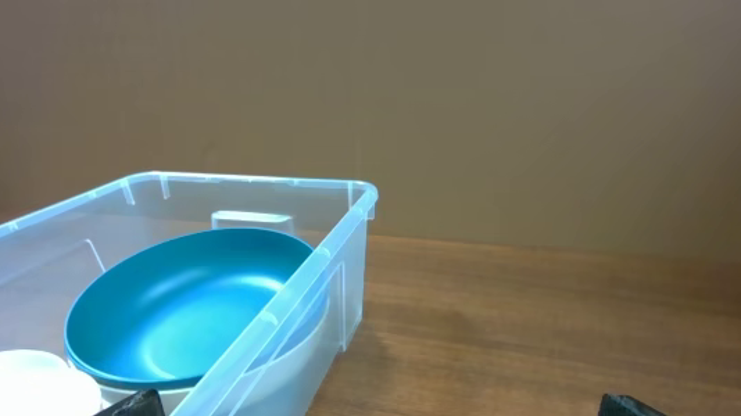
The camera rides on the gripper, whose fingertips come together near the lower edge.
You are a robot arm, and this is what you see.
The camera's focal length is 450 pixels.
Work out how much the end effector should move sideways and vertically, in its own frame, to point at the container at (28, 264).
Left 30.1 cm, down 9.3 cm

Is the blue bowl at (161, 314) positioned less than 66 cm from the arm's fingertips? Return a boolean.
True

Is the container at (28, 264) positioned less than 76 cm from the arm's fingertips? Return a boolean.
True

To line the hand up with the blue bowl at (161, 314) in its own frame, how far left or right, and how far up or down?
Left 21.3 cm, down 15.3 cm

